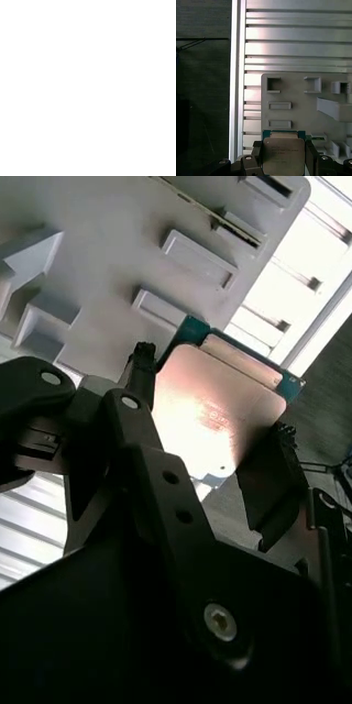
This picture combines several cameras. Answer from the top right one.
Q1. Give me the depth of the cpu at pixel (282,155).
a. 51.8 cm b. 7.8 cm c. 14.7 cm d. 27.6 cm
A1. c. 14.7 cm

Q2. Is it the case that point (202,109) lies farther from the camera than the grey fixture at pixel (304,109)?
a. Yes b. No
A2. a. Yes

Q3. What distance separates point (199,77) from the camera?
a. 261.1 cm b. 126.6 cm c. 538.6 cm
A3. b. 126.6 cm

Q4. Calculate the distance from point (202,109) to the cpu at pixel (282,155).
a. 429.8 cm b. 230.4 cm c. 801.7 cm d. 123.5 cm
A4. d. 123.5 cm

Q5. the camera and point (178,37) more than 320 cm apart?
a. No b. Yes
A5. a. No

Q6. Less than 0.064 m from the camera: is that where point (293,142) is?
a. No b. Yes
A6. a. No

